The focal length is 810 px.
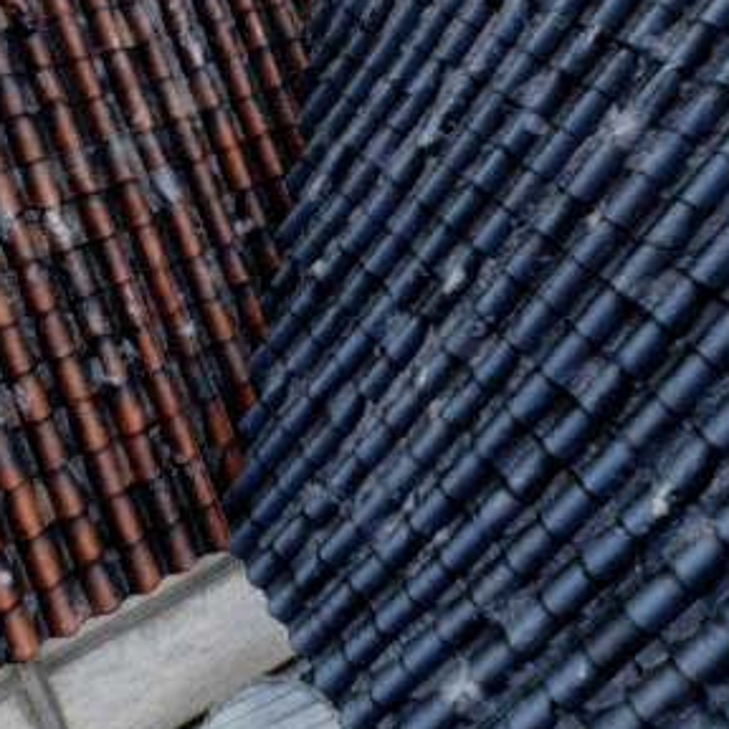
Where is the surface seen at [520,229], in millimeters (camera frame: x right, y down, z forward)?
(620, -566, 3329)

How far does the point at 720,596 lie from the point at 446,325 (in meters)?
1.31

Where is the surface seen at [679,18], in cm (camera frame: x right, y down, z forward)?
(118, -131, 302)

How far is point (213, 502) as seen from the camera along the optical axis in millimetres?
3902

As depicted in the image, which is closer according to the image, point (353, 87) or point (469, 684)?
point (469, 684)

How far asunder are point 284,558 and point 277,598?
165 millimetres

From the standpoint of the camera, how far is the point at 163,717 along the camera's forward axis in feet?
17.5

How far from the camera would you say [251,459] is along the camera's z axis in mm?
3913

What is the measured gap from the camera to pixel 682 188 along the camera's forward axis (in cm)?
297

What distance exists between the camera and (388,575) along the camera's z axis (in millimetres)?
3482

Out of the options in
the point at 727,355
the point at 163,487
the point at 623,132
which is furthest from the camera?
the point at 163,487

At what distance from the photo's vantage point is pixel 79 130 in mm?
3609

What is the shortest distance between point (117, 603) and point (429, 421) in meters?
1.59

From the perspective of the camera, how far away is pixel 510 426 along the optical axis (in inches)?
127

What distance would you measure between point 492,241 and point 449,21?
1.12m

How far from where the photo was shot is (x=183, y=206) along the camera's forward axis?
3.82 m

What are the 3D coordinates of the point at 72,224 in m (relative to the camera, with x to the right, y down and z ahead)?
(-1.36, -0.65, 3.59)

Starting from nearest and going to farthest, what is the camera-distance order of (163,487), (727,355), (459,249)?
(727,355), (459,249), (163,487)

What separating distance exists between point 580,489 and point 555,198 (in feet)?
3.58

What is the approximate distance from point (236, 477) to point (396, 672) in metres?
1.10

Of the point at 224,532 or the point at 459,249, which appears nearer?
the point at 459,249

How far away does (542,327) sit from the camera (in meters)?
3.22

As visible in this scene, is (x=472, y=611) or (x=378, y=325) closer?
(x=472, y=611)
